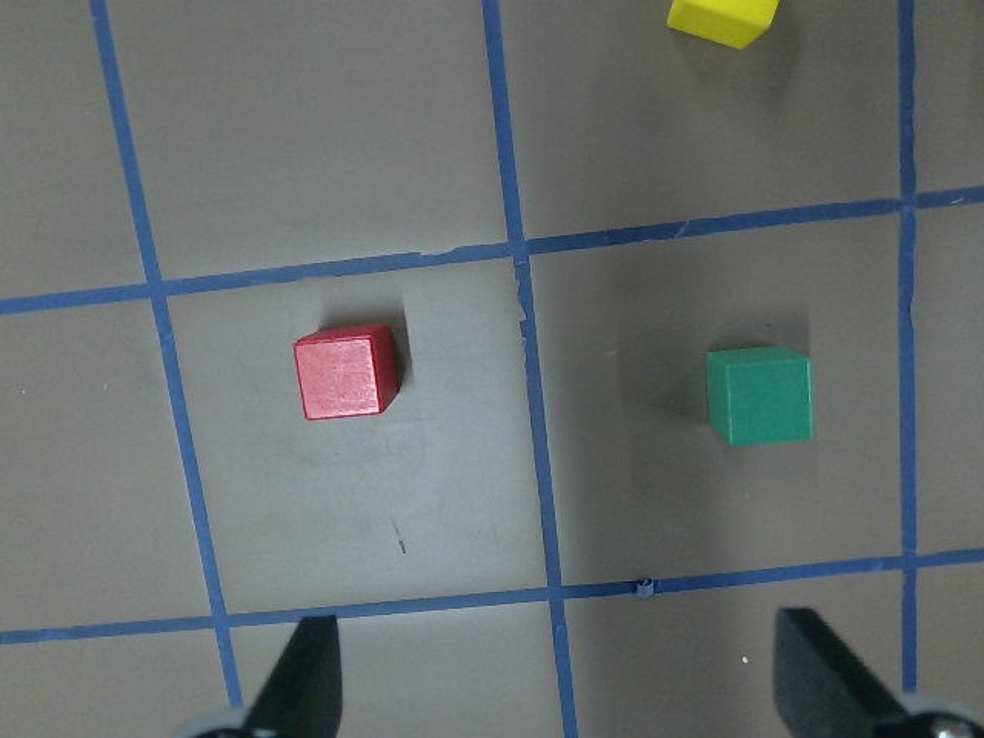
For the yellow cube located at <732, 23> to be kept by the crop, which half of the frame should be trimmed off, left or right?
Answer: left
If things can only be pushed rightward in the camera's view, which of the red block located at <346, 365> or the green cube located at <760, 395> should be pushed to widen the gap between them?
Answer: the green cube
Someone faces the lens and wants the red block located at <346, 365>. Starting from the green cube located at <760, 395>, which way should they reach, their left or right?
Answer: right
Would the yellow cube located at <732, 23> have to move leftward in the picture to reach its centre?
Answer: yes
